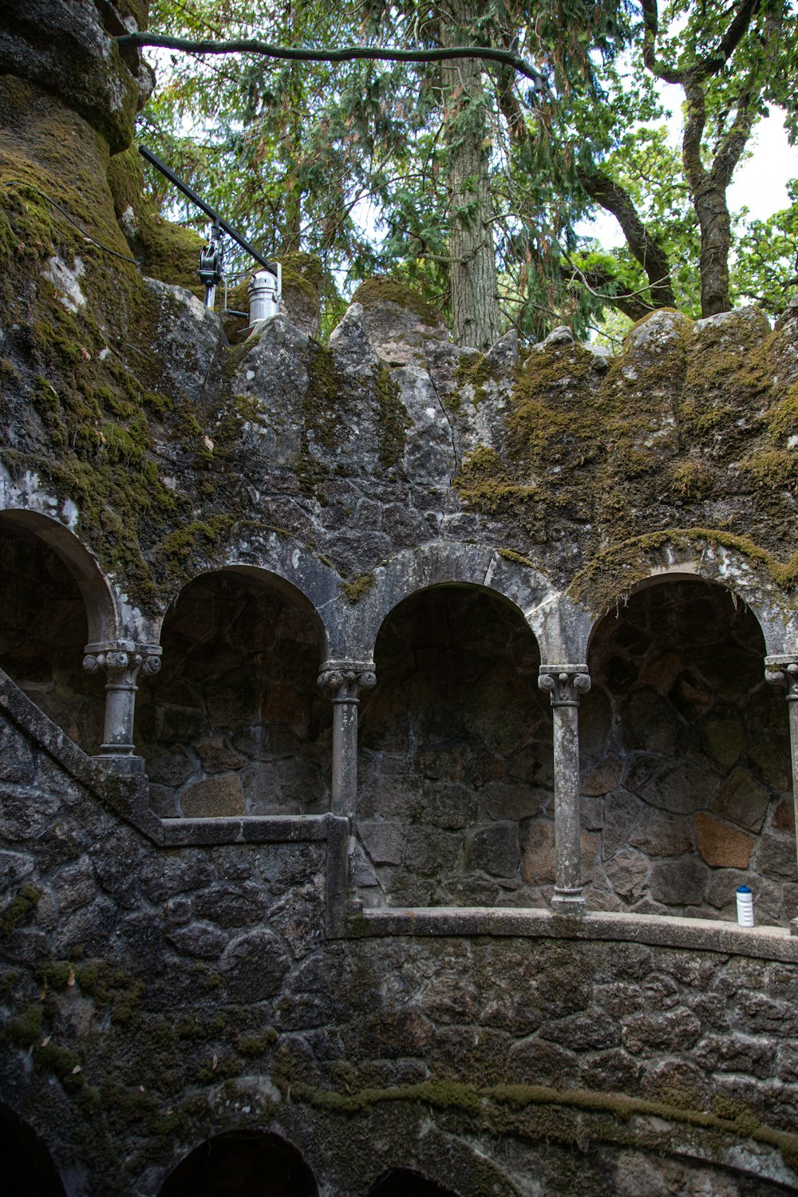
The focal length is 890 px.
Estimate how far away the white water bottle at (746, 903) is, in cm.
462.1
